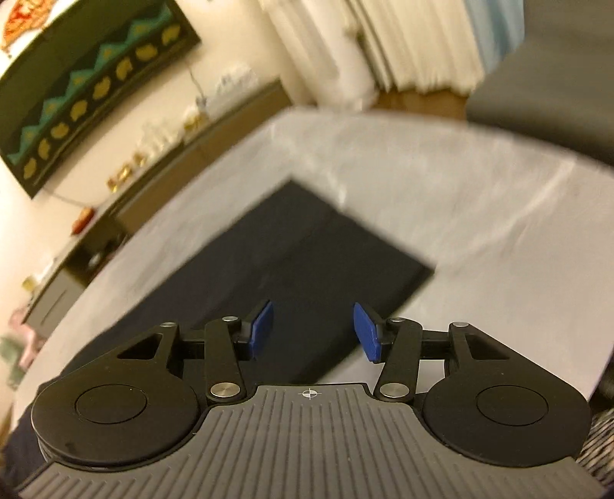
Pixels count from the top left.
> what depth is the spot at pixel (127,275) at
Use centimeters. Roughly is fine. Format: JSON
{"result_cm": 43}
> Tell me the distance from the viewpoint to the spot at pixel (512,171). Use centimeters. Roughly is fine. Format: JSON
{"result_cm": 20}
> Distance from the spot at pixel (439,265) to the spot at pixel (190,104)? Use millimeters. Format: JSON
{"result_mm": 1781}
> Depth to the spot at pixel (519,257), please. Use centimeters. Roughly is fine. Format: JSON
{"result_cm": 15}
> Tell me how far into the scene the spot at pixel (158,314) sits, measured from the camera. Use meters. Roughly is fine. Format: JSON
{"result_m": 0.29}
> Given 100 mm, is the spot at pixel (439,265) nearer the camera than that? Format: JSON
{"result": false}
